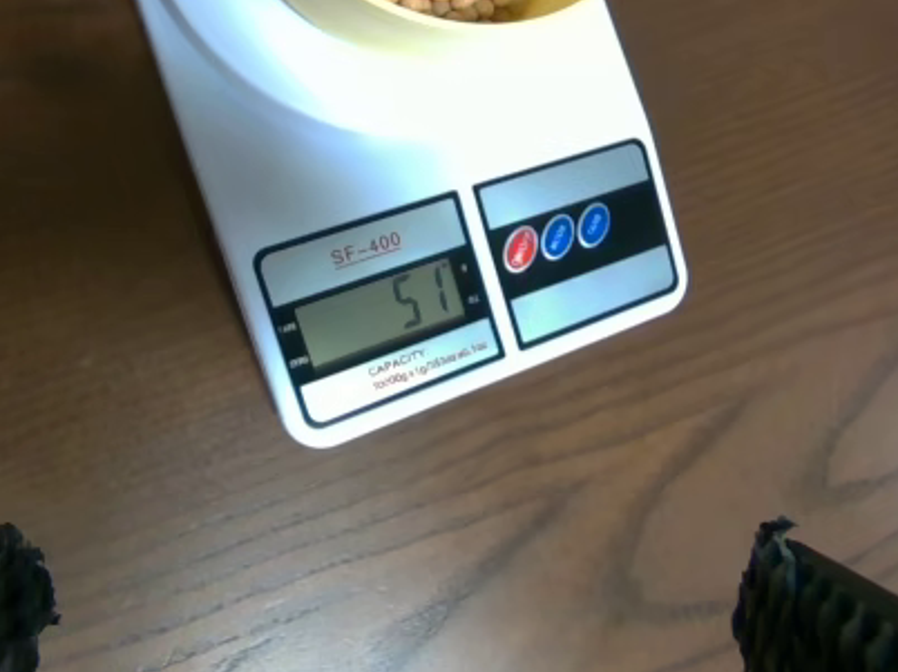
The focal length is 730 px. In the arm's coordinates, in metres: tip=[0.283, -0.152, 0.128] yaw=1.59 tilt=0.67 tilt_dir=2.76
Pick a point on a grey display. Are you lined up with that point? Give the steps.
Grey display: pixel (400, 304)
Spot straight below the gripper: (266, 495)
Gap right in the image ~ 0.036 m
Gap up in the image ~ 0.058 m
Image right, in the arm's axes = (cos(yaw), sin(yaw)) = (cos(1.59), sin(1.59)) = (-0.019, 1.000)
Image up, in the arm's axes = (-sin(yaw), cos(yaw)) = (-1.000, -0.019)
Move = gap right * image right + gap up * image up = 0.036 * (-0.019, 1.000) + 0.058 * (-1.000, -0.019) = (-0.059, 0.035) m
Target = tip + move = (0.283, -0.152) + (-0.059, 0.035) = (0.224, -0.117) m
Distance to move = sqrt((-0.059)**2 + 0.035**2) = 0.069 m
Lined up (within 0.02 m)? 0.069 >= 0.02, so no
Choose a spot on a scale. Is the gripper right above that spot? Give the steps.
Scale: pixel (434, 188)
Spot straight below the gripper: (266, 495)
Gap right in the image ~ 0.045 m
Gap up in the image ~ 0.095 m
Image right, in the arm's axes = (cos(yaw), sin(yaw)) = (cos(1.59), sin(1.59)) = (-0.019, 1.000)
Image up, in the arm's axes = (-sin(yaw), cos(yaw)) = (-1.000, -0.019)
Move = gap right * image right + gap up * image up = 0.045 * (-0.019, 1.000) + 0.095 * (-1.000, -0.019) = (-0.096, 0.043) m
Target = tip + move = (0.283, -0.152) + (-0.096, 0.043) = (0.187, -0.109) m
Distance to move = sqrt((-0.096)**2 + 0.043**2) = 0.105 m
Lined up (within 0.02 m)? 0.105 >= 0.02, so no
